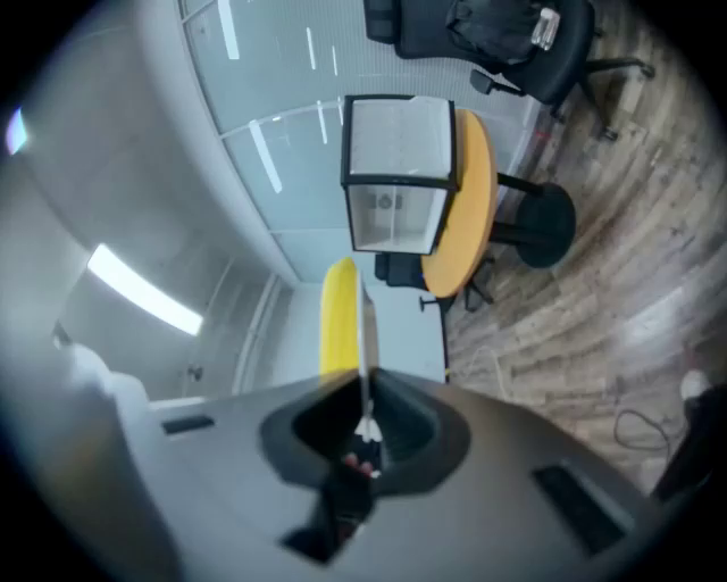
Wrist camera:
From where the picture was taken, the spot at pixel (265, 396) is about 2.3 inches away.
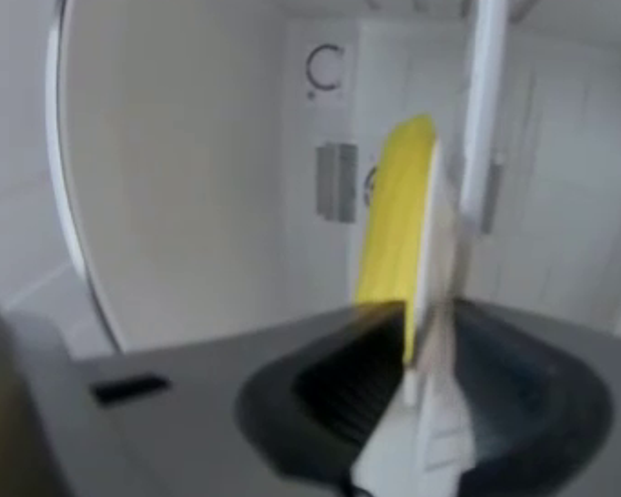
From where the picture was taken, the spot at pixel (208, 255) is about 9.1 inches away.
